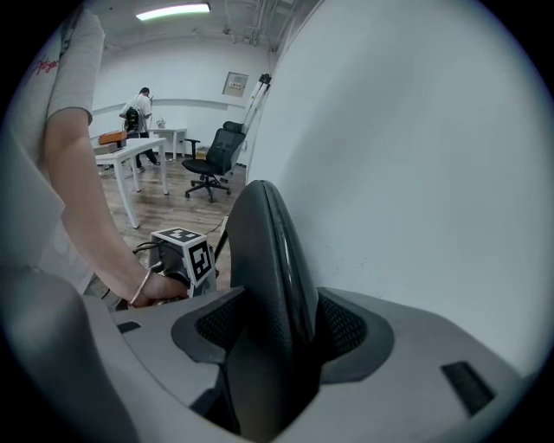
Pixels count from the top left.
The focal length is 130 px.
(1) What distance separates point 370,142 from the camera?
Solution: roughly 0.11 m
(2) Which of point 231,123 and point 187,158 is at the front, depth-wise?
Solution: point 231,123
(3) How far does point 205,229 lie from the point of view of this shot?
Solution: roughly 1.25 m
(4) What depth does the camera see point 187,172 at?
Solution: roughly 2.08 m
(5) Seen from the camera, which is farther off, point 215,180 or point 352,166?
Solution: point 215,180
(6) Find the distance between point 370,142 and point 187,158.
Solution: roughly 3.76 m
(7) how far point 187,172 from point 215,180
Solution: roughly 0.82 m
